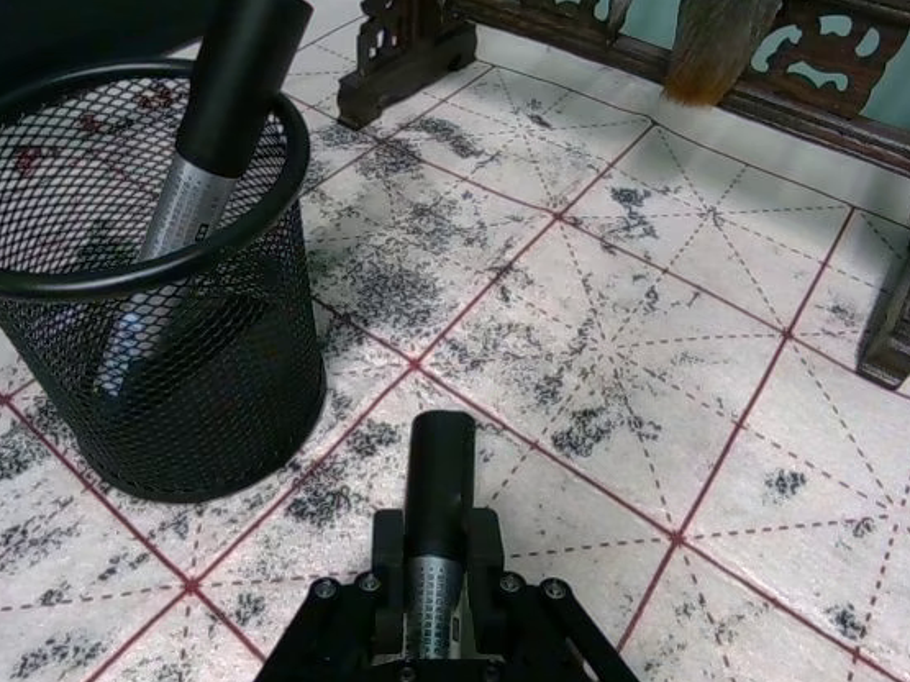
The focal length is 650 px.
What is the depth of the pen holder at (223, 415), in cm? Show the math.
Actual span ≈ 12.8 cm
Opposite edges: (31, 85), (309, 432)
Apparent span = √((309 − 31)² + (432 − 85)²) = 445 px
Depth = focal length × actual span / apparent span = 650 × 12.8 / 445 = 18.7 cm
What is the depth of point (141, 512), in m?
0.194
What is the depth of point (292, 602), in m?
0.178
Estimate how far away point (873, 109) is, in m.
0.305
